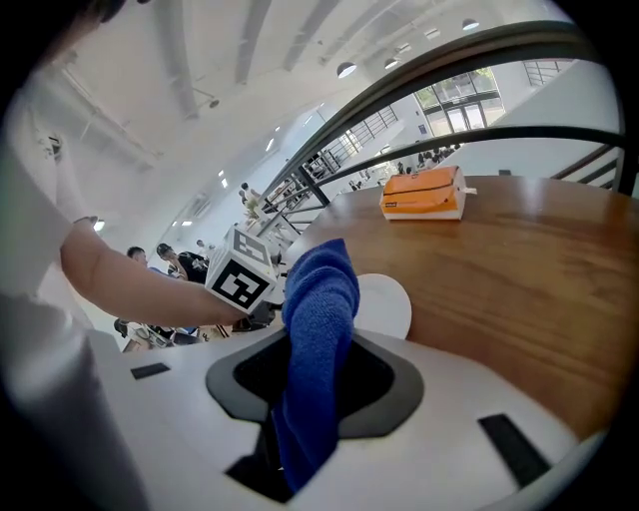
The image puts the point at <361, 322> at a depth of 21 cm.
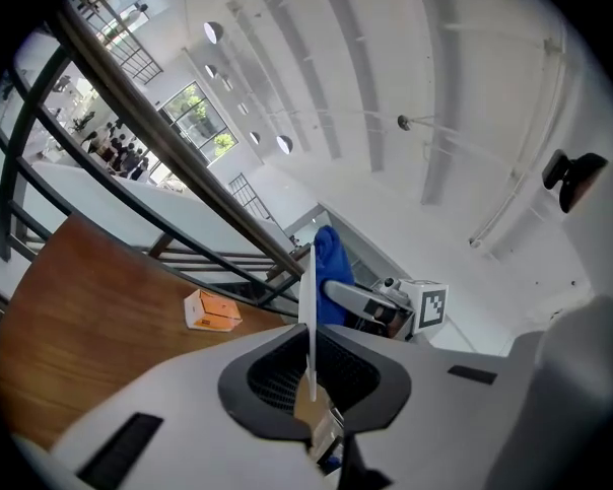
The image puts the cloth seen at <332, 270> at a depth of 20 cm.
